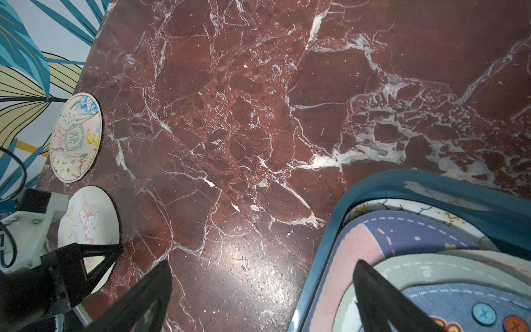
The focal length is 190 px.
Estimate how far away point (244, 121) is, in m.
0.262
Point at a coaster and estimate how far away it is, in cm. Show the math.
Position in the image: (76, 134)
Edges: (61, 180), (91, 95)
Size in the image = √((91 - 61)² + (180 - 95)²) = 90 px
True size ≈ 17.9 cm
Distance = focal length · true size / size in the image = 190 · 17.9 / 90 = 37.8 cm
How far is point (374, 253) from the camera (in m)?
0.177
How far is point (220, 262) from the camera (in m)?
0.252
